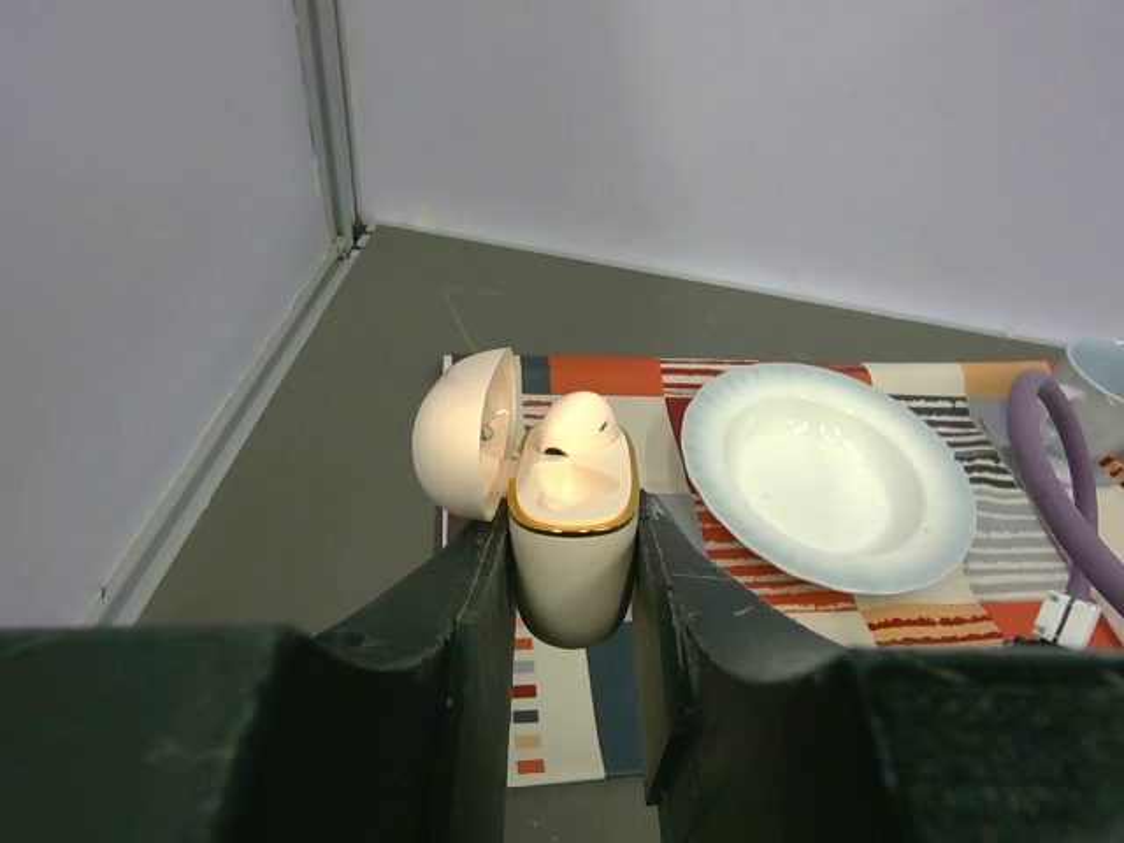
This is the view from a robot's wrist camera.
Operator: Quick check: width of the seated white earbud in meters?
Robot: 0.016 m
